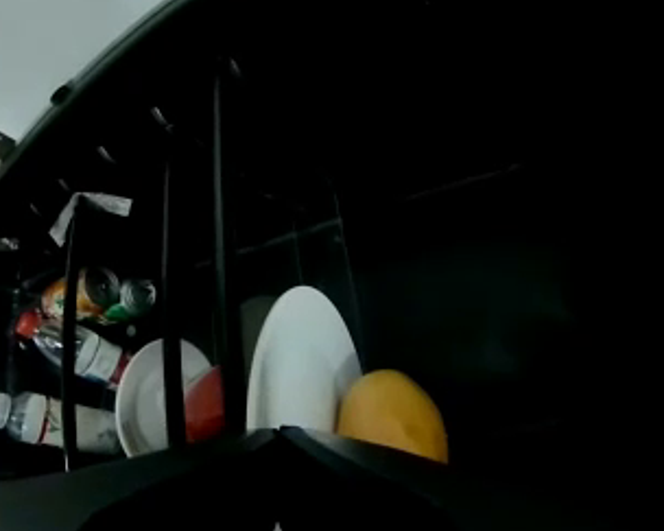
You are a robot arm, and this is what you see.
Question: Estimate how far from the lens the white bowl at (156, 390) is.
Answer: 0.299 metres

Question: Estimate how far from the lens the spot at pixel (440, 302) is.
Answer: 0.369 metres

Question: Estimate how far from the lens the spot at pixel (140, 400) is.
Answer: 0.279 metres

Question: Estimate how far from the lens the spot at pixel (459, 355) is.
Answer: 0.347 metres

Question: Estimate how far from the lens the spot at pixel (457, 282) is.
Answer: 0.367 metres

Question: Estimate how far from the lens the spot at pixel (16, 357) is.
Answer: 0.401 metres

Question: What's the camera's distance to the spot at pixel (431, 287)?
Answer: 0.375 metres

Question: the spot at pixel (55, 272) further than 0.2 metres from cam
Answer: Yes

